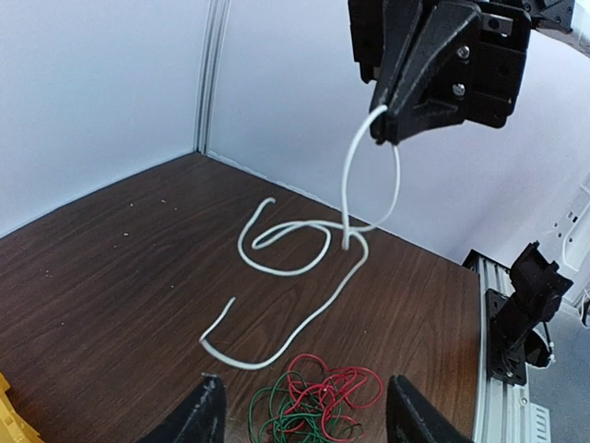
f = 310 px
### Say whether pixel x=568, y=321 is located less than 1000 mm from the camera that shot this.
yes

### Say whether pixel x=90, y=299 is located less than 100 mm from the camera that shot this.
no

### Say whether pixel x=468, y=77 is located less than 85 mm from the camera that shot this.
no

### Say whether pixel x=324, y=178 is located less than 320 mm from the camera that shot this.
no

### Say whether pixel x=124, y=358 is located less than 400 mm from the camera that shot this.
yes

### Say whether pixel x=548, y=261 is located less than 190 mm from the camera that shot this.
no

